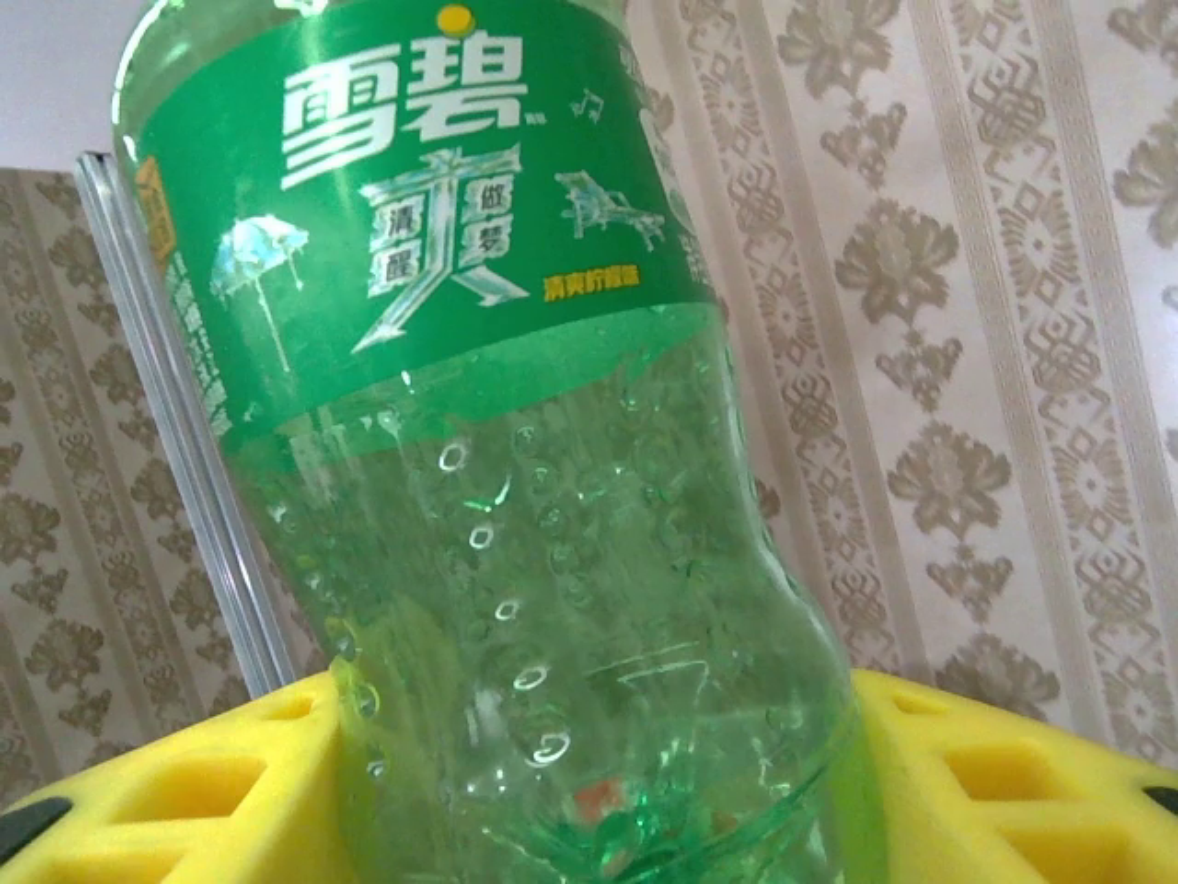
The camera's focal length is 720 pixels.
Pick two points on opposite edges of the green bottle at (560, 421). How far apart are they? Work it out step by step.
Real span ≈ 5.0 cm
Endpoints: (257, 525), (728, 364)
Span in the image = √((728 − 257)² + (525 − 364)²) = 498 px
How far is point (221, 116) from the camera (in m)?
0.064
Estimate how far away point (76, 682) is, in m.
0.723
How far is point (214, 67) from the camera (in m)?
0.064
